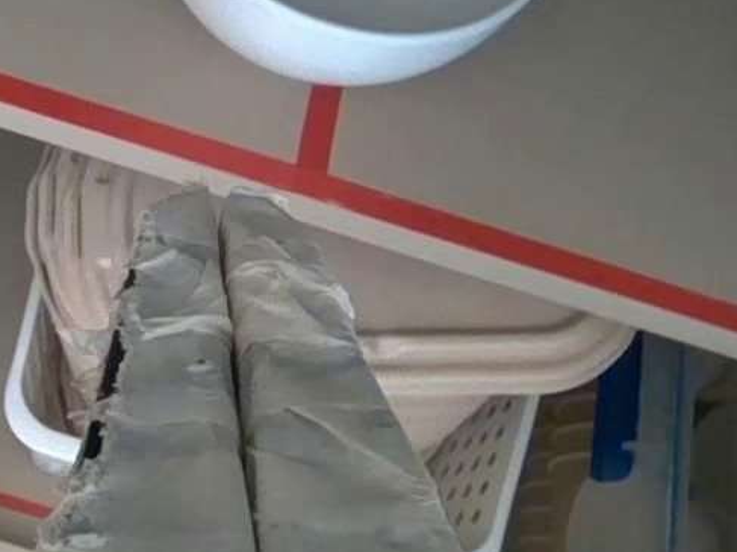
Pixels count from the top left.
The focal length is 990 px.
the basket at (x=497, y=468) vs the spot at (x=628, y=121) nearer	spot at (x=628, y=121)
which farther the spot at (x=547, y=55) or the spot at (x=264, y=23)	spot at (x=547, y=55)
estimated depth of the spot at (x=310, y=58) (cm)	25.6
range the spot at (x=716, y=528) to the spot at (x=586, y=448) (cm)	7.3
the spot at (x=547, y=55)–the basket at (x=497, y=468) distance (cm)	26.0
